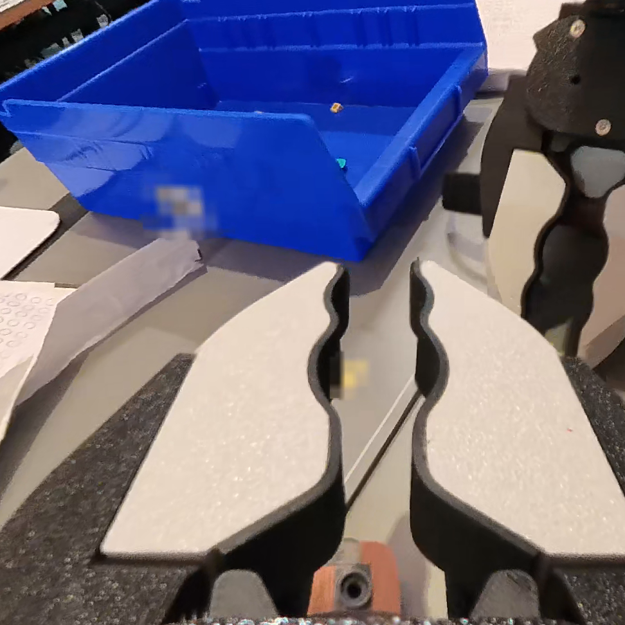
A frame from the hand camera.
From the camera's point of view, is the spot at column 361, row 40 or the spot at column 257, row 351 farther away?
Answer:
the spot at column 361, row 40
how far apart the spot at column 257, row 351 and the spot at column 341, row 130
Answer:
37.9 centimetres
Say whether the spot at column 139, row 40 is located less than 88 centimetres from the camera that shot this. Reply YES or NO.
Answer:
YES
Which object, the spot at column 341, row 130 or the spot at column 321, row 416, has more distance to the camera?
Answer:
the spot at column 341, row 130
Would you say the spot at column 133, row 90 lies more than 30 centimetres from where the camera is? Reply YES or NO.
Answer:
YES
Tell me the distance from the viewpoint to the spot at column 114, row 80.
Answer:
45.7 centimetres
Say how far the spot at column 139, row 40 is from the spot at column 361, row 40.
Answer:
19.6 centimetres
